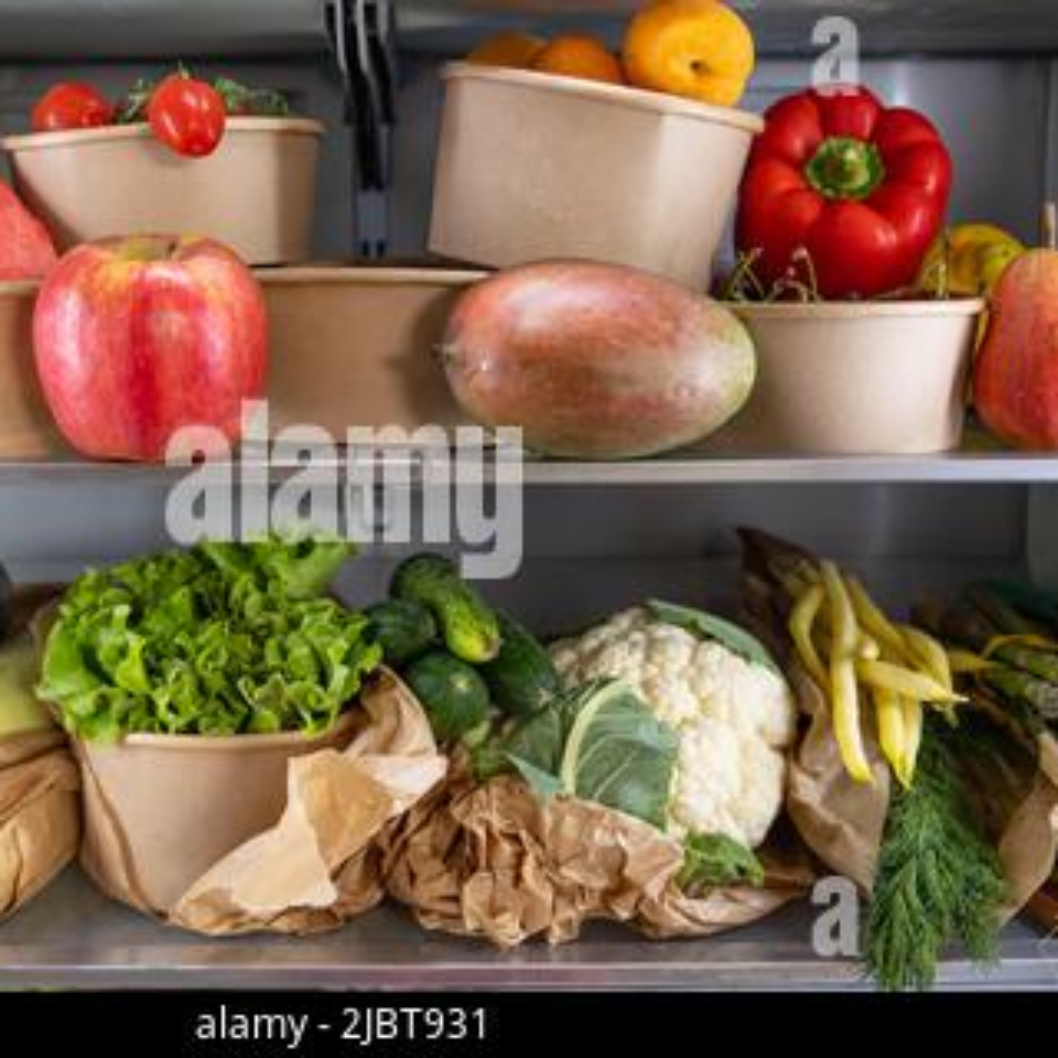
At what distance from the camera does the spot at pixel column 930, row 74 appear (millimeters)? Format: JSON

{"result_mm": 1208}

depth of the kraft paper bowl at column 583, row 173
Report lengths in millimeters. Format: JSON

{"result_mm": 1002}

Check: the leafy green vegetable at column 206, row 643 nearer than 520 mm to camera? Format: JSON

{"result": false}

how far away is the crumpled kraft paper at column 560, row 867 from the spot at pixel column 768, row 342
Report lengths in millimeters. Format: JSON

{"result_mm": 249}

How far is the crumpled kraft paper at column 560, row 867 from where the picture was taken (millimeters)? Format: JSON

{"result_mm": 996}

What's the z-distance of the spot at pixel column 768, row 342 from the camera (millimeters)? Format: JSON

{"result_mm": 992}

